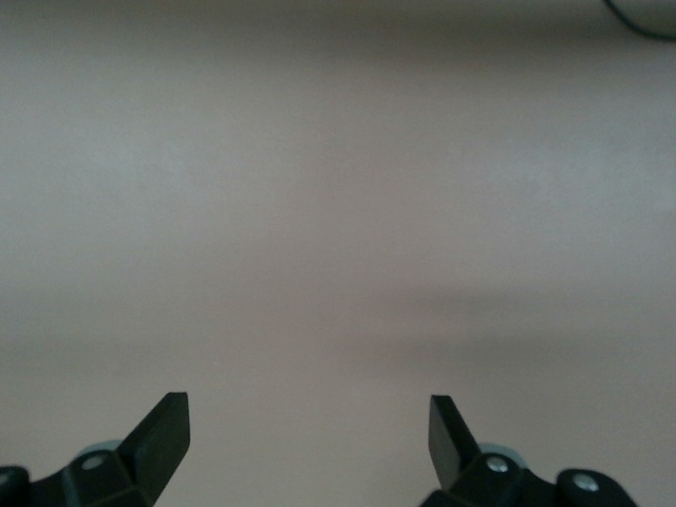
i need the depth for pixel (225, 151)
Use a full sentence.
Along the camera's viewing axis, pixel (225, 151) is 53.0 centimeters out.
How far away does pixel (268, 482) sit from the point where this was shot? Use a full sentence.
The camera sees pixel (268, 482) at a depth of 57.3 centimeters.
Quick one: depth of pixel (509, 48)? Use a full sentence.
The range from the camera to pixel (509, 48) is 53.1 centimeters.
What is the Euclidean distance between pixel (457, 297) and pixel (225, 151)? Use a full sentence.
The Euclidean distance from pixel (457, 297) to pixel (225, 151) measures 36.6 centimeters.
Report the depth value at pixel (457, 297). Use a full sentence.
From the viewpoint of this photo, pixel (457, 297) is 55.9 centimeters away.
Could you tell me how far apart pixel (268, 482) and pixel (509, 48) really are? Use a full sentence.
The actual distance between pixel (268, 482) and pixel (509, 48) is close to 67.6 centimeters.
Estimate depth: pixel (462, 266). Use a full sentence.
The camera sees pixel (462, 266) at a depth of 55.5 centimeters.
